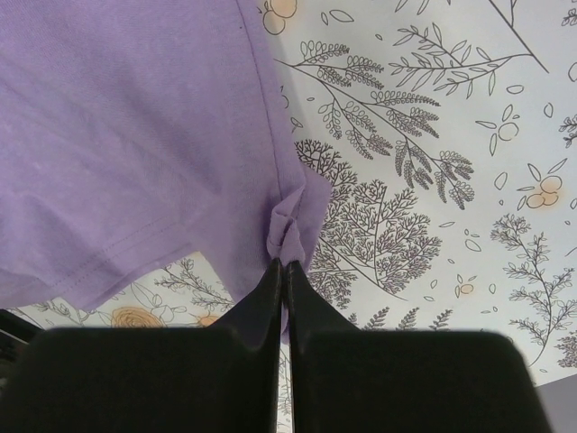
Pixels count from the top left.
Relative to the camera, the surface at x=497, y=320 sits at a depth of 21.6 cm.
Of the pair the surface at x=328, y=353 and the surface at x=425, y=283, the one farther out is the surface at x=425, y=283.
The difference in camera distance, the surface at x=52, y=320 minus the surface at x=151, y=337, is 22.3 cm.
